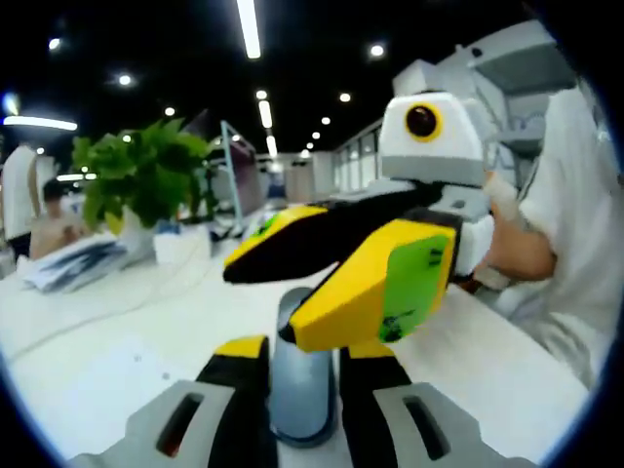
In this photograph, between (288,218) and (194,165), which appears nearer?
(288,218)

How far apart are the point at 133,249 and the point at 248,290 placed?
0.288m

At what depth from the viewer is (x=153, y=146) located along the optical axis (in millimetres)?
259

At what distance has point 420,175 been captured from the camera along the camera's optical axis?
119 millimetres

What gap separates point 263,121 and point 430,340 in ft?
17.298

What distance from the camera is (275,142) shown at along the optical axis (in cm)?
544.4

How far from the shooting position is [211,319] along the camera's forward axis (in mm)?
157

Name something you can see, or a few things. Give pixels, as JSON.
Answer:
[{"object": "white short sleeve", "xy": [576, 196]}, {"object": "bare forearm", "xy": [517, 252]}]

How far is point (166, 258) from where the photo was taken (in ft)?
0.937

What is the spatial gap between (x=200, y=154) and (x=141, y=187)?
0.152 meters

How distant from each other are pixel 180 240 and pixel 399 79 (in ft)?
11.176

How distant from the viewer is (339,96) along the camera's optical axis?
3.150 metres

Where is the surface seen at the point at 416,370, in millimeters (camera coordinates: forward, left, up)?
(98, -65, -79)

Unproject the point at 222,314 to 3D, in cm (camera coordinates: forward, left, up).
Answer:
(16.6, 7.9, -6.4)

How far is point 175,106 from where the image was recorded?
2.732 metres

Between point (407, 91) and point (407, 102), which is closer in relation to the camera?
point (407, 102)

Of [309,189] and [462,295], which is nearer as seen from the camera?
[462,295]

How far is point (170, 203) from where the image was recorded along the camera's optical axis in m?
0.286
